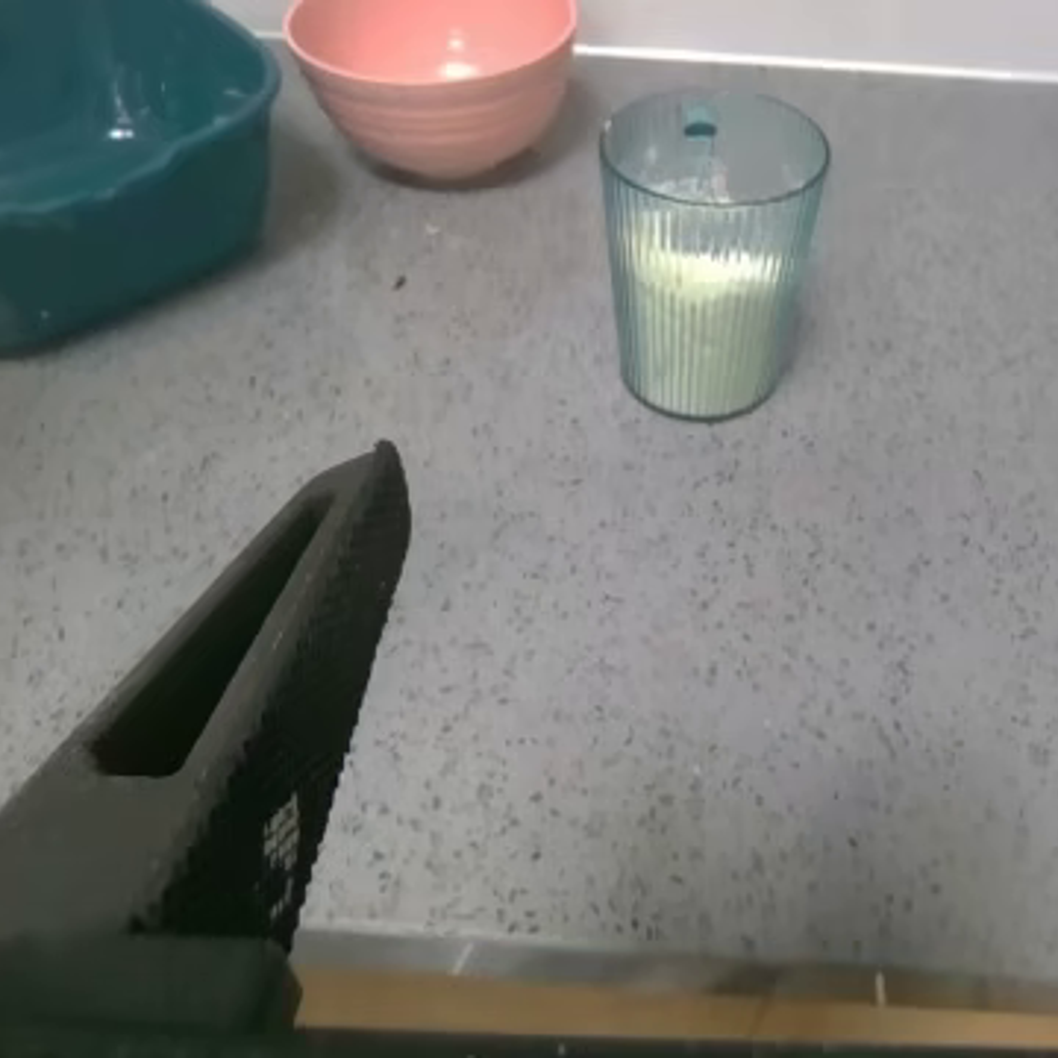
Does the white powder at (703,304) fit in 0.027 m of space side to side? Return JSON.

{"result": false}

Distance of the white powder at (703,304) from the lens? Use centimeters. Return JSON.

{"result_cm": 35.6}

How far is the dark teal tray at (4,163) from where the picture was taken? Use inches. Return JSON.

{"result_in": 19.3}

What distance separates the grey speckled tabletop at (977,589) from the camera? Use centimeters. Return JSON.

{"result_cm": 35.5}

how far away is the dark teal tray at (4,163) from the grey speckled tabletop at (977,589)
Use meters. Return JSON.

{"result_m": 0.526}

